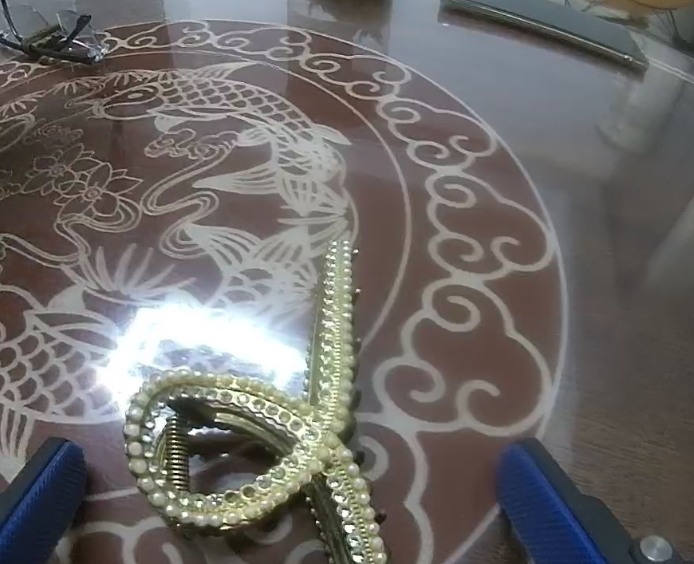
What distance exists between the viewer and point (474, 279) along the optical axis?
16.3cm

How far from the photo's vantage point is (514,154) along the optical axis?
0.696 ft

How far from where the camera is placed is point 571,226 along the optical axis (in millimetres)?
185

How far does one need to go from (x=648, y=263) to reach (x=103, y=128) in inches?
9.80

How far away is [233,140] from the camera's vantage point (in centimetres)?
20.1

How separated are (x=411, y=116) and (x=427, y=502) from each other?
0.171 m

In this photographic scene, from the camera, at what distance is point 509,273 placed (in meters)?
0.166

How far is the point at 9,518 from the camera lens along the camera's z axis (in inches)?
2.56

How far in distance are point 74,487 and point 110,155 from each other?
0.146 meters

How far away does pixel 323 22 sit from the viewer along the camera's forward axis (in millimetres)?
292

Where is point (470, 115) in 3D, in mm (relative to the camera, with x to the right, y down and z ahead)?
(62, -82, 230)

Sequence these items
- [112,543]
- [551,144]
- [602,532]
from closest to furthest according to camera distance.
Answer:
[602,532]
[112,543]
[551,144]

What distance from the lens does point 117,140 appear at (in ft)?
0.652

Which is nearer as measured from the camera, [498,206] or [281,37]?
[498,206]

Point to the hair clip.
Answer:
(279,439)

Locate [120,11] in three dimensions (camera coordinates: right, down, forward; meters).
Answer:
(-0.169, -0.214, 0.312)

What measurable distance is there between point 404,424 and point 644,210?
0.526ft

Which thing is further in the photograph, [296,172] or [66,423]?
[296,172]
